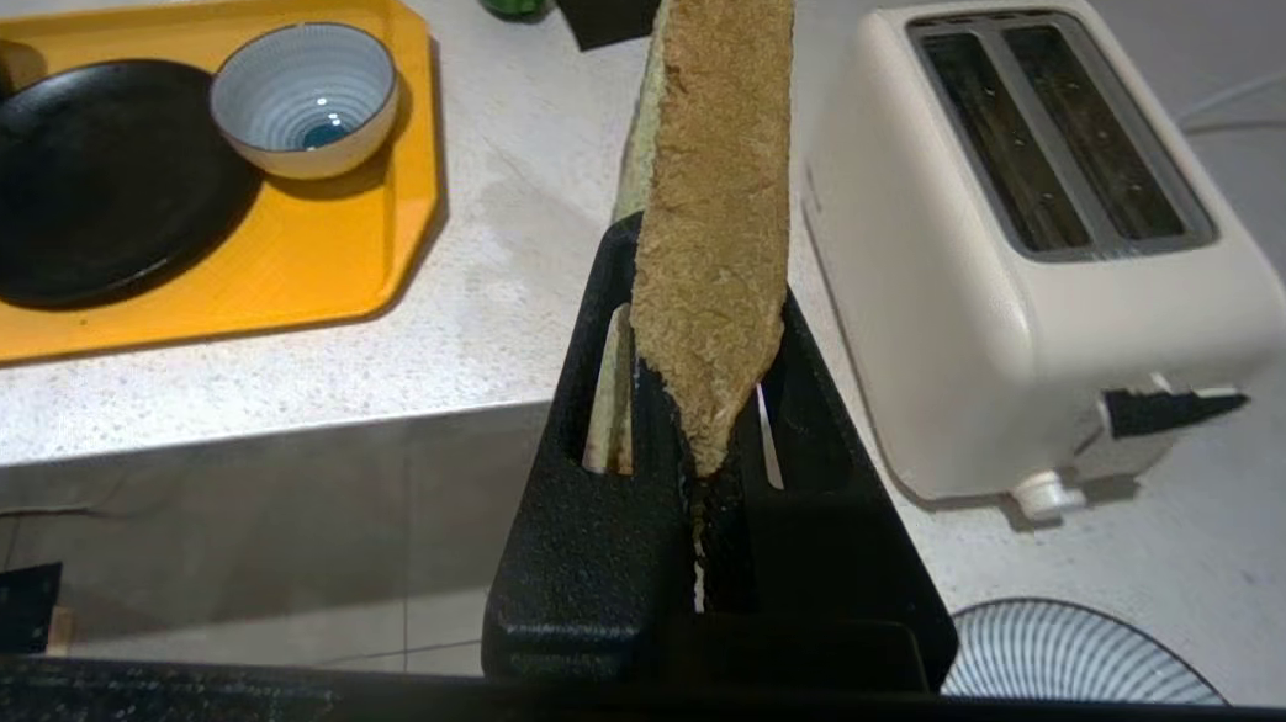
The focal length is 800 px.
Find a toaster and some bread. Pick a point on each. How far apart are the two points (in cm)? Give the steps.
Toaster: pixel (1058, 293), depth ≈ 30.7 cm
Bread: pixel (713, 238), depth ≈ 8.8 cm
Gap across the image ≈ 16.3 cm
Depth gap = 30.7 - 8.8 = 21.9 cm
Straight-line distance = √(gap across the image² + depth gap²) = √(16.3² + 21.9²) = 27.3 cm
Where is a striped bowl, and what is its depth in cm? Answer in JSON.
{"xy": [307, 86], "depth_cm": 54.4}
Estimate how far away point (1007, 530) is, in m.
0.423
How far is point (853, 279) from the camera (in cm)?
43.6
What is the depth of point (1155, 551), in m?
0.417
